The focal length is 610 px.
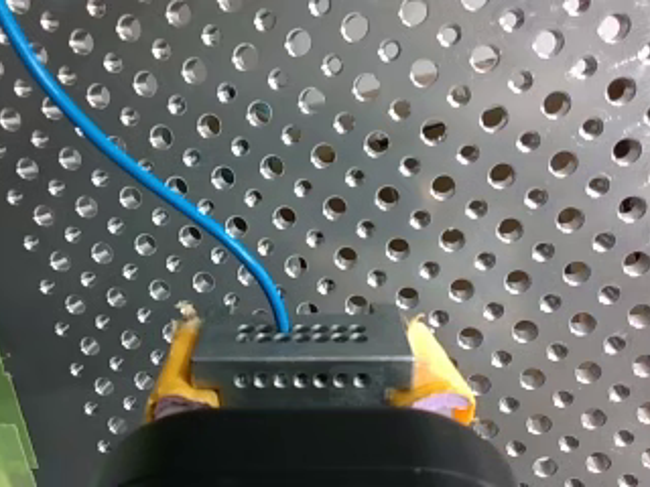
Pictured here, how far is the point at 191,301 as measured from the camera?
25.2cm

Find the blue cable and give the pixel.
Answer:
(161,191)

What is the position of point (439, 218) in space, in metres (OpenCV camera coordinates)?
(0.042, -0.009, 0.228)

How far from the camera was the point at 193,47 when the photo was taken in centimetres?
22.2

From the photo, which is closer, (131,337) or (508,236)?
(508,236)

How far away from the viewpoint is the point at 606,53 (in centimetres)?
20.6

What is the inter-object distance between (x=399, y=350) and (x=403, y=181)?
0.407 ft

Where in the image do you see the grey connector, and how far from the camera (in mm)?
(303, 356), 108 mm

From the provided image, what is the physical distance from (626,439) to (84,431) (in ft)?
0.763

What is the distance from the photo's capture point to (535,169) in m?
0.219

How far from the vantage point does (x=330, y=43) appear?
0.216m

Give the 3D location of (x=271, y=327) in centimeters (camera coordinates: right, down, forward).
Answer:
(-1.0, 1.6, 11.8)

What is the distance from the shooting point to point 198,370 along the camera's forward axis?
11.0 centimetres

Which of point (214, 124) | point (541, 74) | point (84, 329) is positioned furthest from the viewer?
point (84, 329)

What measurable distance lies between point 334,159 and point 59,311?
0.137m

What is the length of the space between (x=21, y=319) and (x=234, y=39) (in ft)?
0.510

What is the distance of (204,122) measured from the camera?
0.763 ft

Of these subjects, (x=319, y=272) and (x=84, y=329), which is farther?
(x=84, y=329)

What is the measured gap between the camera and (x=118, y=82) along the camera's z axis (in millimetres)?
230
